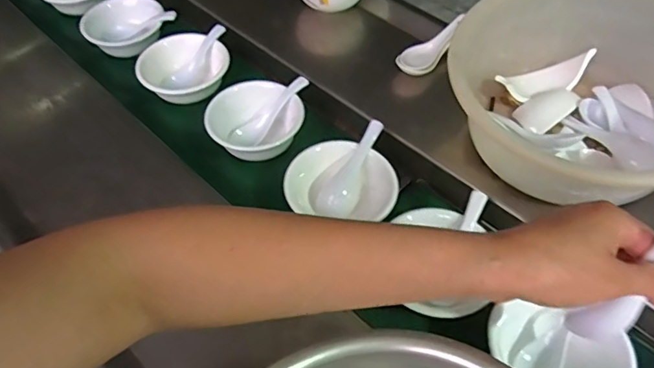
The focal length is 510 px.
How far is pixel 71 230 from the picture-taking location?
271 millimetres

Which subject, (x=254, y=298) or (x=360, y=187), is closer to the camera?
(x=254, y=298)

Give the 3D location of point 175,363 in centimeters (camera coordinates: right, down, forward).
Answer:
(-13.7, 16.2, 44.6)

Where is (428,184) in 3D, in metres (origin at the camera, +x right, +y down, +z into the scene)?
(0.115, 0.002, 0.582)

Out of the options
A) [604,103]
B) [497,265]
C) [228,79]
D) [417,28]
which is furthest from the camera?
[417,28]

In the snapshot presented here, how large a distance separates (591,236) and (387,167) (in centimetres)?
28.8

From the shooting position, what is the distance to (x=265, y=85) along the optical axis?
0.63 meters

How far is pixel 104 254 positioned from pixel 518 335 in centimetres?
36.3

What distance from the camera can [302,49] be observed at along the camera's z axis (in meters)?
0.75

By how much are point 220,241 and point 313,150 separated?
0.945ft

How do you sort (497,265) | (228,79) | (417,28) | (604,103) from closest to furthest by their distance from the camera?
(497,265) < (604,103) < (228,79) < (417,28)

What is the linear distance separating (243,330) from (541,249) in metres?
0.30

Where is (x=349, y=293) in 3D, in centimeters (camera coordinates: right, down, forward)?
(1.3, 6.3, 28.9)

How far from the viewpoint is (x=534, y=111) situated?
0.56 metres

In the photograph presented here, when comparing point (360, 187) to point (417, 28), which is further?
point (417, 28)

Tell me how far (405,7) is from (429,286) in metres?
0.57

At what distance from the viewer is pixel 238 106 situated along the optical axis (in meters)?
0.62

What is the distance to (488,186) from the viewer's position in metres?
0.56

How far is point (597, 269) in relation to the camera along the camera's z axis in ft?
0.90

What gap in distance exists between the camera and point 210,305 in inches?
11.07

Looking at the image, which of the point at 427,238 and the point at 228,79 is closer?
the point at 427,238

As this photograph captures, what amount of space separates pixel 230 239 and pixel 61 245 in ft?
0.29

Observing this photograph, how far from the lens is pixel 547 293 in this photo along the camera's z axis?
0.28 metres
